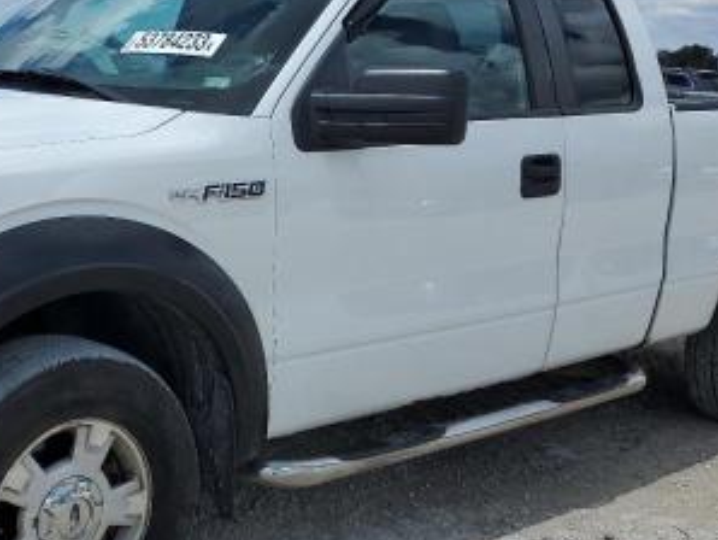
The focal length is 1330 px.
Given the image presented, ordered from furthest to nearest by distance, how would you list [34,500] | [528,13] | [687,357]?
[687,357]
[528,13]
[34,500]

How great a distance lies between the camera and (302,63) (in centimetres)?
365

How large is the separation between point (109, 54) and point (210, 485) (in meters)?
1.29

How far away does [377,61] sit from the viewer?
3.93 metres

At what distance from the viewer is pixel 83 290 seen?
3086 millimetres

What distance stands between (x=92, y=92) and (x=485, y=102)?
1262 millimetres

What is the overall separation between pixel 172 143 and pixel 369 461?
110 centimetres

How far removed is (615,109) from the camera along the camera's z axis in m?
4.76

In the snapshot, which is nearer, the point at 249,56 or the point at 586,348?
the point at 249,56

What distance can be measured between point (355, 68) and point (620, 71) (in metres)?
1.41

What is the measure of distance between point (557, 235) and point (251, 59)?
1.30 metres

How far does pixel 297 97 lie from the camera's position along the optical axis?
11.8ft

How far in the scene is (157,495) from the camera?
10.9 feet

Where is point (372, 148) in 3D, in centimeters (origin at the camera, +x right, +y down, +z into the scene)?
(3, -34, 375)

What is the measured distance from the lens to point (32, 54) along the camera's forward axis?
407cm

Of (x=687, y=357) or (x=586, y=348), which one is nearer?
(x=586, y=348)

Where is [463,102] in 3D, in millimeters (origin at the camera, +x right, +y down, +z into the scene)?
(267, -432, 3517)

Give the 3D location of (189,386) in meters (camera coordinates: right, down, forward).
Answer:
(-0.46, 0.32, 3.59)

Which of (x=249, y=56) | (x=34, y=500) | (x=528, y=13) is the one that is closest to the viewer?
(x=34, y=500)

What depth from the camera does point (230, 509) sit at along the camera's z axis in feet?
12.1

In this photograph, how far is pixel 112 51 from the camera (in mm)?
3888

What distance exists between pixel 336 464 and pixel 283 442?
1.11 meters

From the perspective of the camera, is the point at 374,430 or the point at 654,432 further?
the point at 654,432
